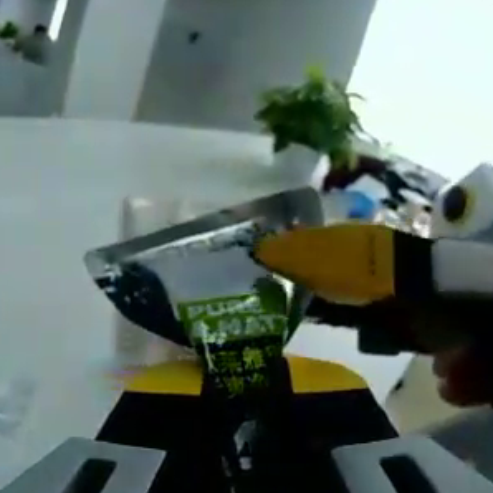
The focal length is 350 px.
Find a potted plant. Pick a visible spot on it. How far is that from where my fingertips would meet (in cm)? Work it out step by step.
Where the fingertips would meet: at (225, 343), depth ≈ 12.4 cm
Potted plant: at (311, 123), depth ≈ 101.2 cm
Ahead = object depth - fingertip depth = 101.2 - 12.4 = 88.8 cm
Right of the fingertips ≈ 23.9 cm
Down from the fingertips ≈ -30.4 cm
Distance = √(ahead² + right² + down²) = √(88.8² + 23.9² + (-30.4)²) = 96.9 cm
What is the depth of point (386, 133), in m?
2.218
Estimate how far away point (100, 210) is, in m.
0.572
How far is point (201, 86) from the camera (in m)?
3.077
